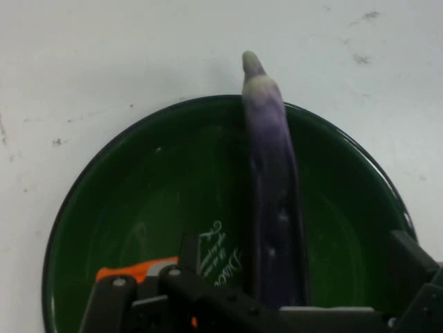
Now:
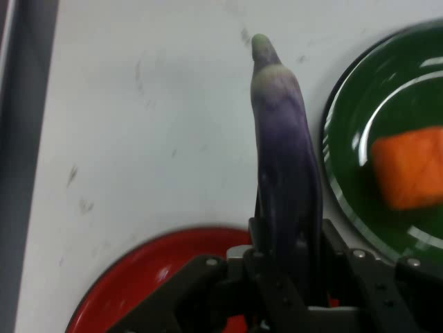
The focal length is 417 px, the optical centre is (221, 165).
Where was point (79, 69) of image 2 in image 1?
out of view
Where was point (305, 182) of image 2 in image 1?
moved
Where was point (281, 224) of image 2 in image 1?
moved
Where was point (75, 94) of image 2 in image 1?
out of view
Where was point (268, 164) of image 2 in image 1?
moved
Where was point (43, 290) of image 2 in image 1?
out of view
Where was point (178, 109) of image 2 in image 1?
out of view
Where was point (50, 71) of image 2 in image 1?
out of view
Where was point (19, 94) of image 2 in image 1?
out of view
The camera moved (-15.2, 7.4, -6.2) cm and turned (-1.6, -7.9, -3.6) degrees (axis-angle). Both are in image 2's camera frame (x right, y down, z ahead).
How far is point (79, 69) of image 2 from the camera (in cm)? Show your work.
Match in image 1: out of view, so can't triangulate
Depth by eye: about 43.4 cm
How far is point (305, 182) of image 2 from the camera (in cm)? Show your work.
Match in image 1: it moved, so can't triangulate
Depth by eye: about 15.5 cm
